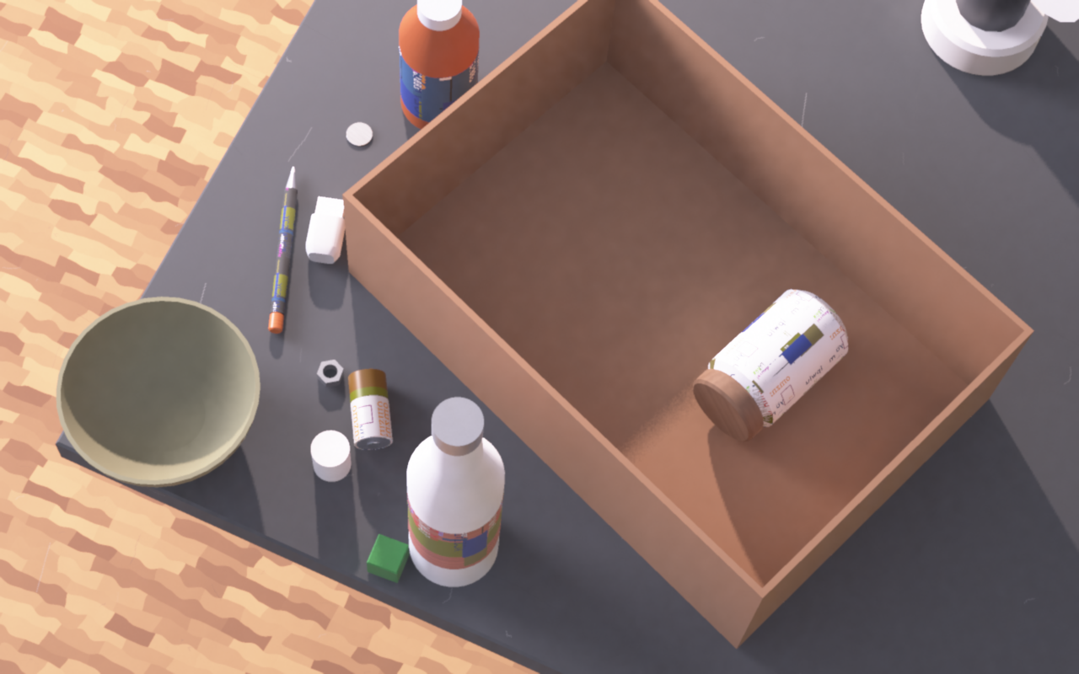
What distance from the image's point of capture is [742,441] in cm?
145.3

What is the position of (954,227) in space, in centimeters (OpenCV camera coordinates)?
(30.2, -8.0, 153.0)

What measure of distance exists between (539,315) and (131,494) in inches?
39.12

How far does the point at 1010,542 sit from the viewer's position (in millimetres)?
1436

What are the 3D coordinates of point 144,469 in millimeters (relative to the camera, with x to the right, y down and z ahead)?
(-266, 89, 1415)

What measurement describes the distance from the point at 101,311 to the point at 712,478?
3.863 ft

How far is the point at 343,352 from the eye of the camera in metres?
1.468

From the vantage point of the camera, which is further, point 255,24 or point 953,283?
point 255,24

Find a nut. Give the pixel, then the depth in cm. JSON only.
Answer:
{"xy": [330, 366], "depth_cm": 145.8}

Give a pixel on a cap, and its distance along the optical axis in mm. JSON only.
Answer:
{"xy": [330, 456], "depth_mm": 1405}

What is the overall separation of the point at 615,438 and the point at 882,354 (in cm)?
20.1

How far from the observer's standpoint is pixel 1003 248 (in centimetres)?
152.5

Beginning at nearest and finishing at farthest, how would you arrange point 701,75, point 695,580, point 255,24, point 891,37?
point 695,580 → point 701,75 → point 891,37 → point 255,24

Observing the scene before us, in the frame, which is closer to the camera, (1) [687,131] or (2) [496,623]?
(2) [496,623]

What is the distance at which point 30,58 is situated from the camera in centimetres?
255.8

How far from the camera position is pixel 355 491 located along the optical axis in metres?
1.428

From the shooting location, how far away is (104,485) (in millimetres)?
2348

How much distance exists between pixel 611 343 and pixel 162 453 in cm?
32.0

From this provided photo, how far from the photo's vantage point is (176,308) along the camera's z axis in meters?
1.428
